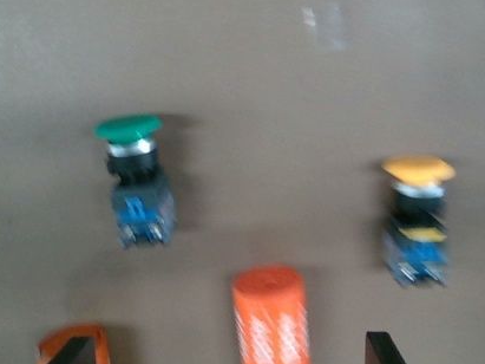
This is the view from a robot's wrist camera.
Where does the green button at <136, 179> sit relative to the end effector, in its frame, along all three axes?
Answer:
6.7cm left, 4.8cm up and 11.9cm forward
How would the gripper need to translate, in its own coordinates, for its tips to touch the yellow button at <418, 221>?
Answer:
10.8cm right, 2.1cm up and 12.3cm forward
